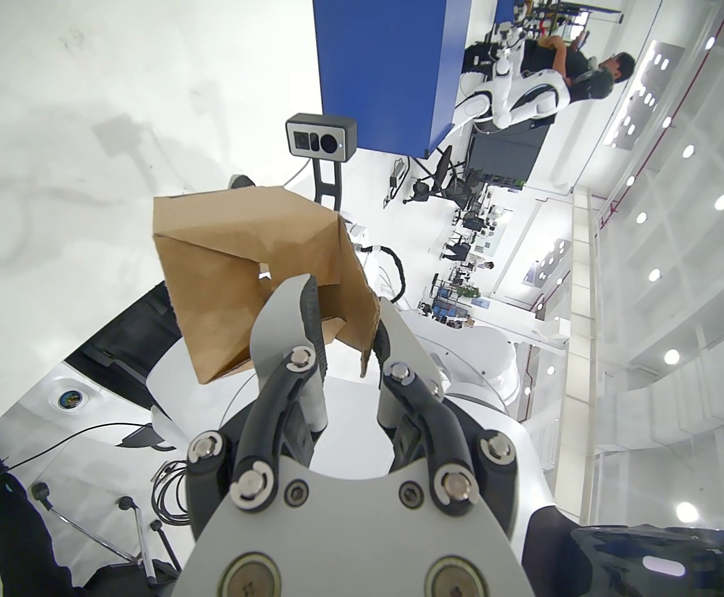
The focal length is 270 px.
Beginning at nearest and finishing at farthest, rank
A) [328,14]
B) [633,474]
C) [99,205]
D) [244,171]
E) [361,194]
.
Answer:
[99,205] < [244,171] < [328,14] < [361,194] < [633,474]

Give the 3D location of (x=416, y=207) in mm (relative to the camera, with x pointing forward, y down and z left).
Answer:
(4025, -1469, -958)

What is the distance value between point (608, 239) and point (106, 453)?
30.053 feet

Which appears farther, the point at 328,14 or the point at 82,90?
the point at 328,14

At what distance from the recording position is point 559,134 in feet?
18.727

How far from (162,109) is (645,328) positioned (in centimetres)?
719.9

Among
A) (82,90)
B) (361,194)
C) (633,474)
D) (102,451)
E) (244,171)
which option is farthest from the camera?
(633,474)

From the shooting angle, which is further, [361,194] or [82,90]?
[361,194]

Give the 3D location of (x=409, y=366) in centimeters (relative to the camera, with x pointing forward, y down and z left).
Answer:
(9.1, 2.0, -1.9)

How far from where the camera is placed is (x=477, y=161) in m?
5.001

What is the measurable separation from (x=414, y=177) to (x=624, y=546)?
12.305ft

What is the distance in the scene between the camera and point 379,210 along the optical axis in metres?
2.849

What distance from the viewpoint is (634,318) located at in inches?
194.78

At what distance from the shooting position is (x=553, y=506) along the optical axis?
1.054 feet

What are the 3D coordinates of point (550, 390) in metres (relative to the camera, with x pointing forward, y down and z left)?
(6.008, 1.927, -4.529)

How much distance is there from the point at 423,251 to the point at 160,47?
552.1 cm

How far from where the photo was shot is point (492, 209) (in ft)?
21.937

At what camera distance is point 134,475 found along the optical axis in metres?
1.258

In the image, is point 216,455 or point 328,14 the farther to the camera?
point 328,14

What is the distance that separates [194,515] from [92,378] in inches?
34.81

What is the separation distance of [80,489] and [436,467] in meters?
1.670

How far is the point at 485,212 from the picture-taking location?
6675mm

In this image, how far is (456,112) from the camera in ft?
6.729
